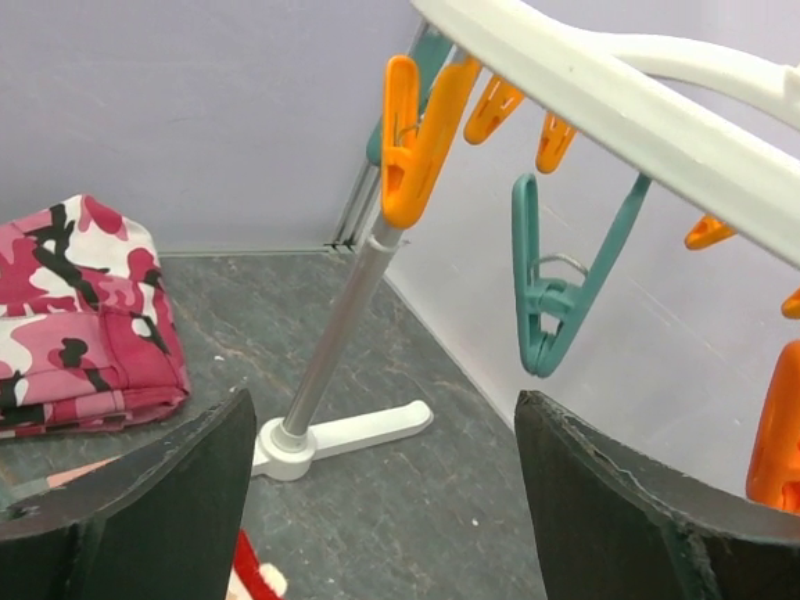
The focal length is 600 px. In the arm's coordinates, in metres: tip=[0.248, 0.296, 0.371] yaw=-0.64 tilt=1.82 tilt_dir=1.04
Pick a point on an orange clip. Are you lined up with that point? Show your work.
Orange clip: at (416, 142)
Going straight down, the gripper lands: below the image
Offset right in the image ≈ -0.004 m
Offset up in the image ≈ 0.096 m
Image right, in the arm's axes = (cos(yaw), sin(yaw)) = (cos(-0.64), sin(-0.64)) = (0.802, -0.597)
Image up, in the arm's axes = (-sin(yaw), cos(yaw)) = (0.597, 0.802)
Move = offset right · image right + offset up · image up = -0.004 · (0.802, -0.597) + 0.096 · (0.597, 0.802) = (0.054, 0.079) m
Goal = tip + move = (0.248, 0.296) + (0.054, 0.079) = (0.302, 0.375) m
Length of the move = √(0.054² + 0.079²) = 0.096 m
Lined up (within 0.02 m)? 0.096 ≥ 0.02, so no
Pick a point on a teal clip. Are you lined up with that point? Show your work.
Teal clip: at (559, 298)
Going straight down, the gripper lands: below the image
Offset right in the image ≈ 0.039 m
Offset up in the image ≈ 0.028 m
Image right, in the arm's axes = (cos(yaw), sin(yaw)) = (cos(-0.64), sin(-0.64)) = (0.802, -0.597)
Image up, in the arm's axes = (-sin(yaw), cos(yaw)) = (0.597, 0.802)
Move = offset right · image right + offset up · image up = 0.039 · (0.802, -0.597) + 0.028 · (0.597, 0.802) = (0.048, -0.001) m
Goal = tip + move = (0.248, 0.296) + (0.048, -0.001) = (0.296, 0.295) m
Length of the move = √(0.048² + (-0.001)²) = 0.048 m
Lined up (within 0.02 m)? 0.048 ≥ 0.02, so no
